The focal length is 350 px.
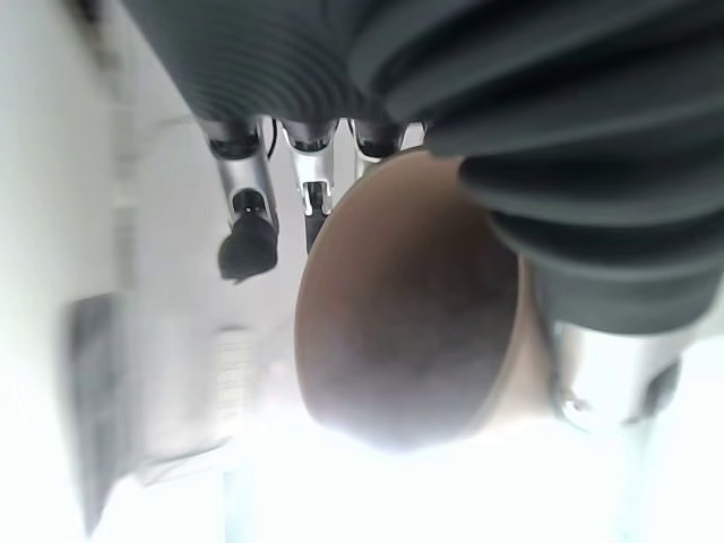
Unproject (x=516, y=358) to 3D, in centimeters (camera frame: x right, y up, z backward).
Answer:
(3.1, -1.4, -7.6)

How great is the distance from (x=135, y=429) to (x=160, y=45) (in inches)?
31.75

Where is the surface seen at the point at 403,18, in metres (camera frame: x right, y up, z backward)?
(0.005, 0.038, -0.050)

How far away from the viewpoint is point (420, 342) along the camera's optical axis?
14.1cm

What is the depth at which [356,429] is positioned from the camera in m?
0.107

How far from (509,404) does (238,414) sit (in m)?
0.773

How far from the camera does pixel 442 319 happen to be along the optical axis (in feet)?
0.476

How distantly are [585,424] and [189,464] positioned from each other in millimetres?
850

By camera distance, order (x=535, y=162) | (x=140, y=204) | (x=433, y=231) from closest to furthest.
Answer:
(x=535, y=162) → (x=433, y=231) → (x=140, y=204)

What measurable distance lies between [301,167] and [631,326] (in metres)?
0.118

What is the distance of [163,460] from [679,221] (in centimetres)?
88.3

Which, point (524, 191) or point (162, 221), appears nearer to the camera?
point (524, 191)

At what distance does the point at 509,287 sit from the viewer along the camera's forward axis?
141 mm

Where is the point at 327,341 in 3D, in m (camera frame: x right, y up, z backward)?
(-0.015, -0.018, -0.128)

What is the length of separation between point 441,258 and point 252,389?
0.711 meters

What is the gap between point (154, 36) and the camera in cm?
6.6

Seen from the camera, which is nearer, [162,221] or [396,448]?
[396,448]

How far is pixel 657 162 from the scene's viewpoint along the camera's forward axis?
0.156 feet

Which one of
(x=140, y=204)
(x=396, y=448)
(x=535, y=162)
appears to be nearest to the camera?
(x=535, y=162)

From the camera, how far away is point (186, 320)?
703 mm

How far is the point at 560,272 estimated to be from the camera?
0.063 m

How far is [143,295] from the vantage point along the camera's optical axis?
2.187 feet

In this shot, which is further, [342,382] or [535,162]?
[342,382]
